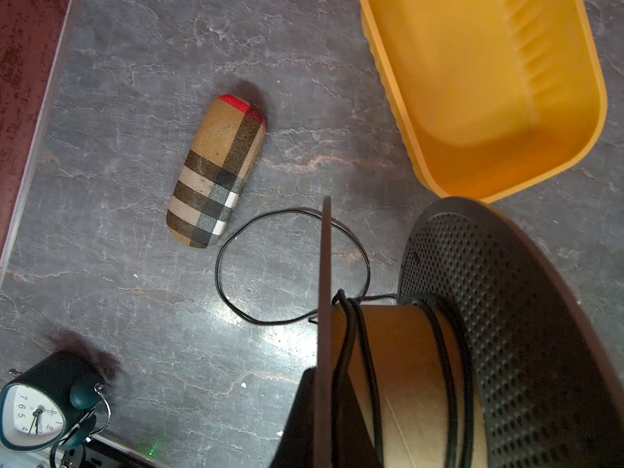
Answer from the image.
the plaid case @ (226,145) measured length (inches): 6.1
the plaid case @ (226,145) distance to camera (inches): 10.7
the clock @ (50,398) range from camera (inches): 11.6
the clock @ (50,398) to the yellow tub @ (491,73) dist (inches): 23.2
